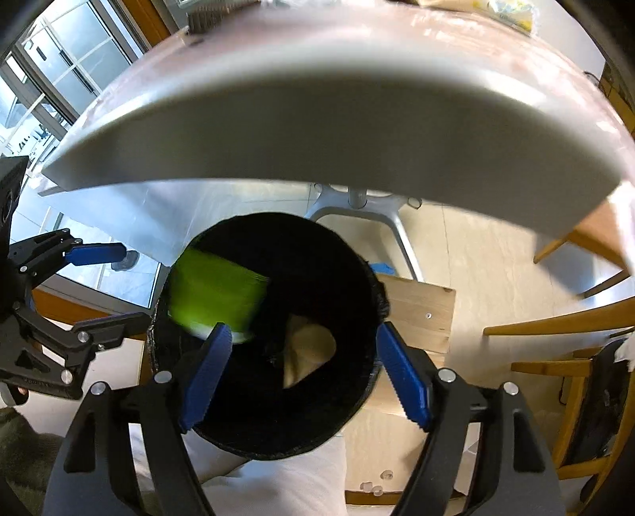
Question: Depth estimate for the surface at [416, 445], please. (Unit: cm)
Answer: Estimated at 63.3 cm.

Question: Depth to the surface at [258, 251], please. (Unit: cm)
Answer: Maybe 26.0 cm.

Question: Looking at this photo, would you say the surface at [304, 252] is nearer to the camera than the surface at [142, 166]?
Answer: No.

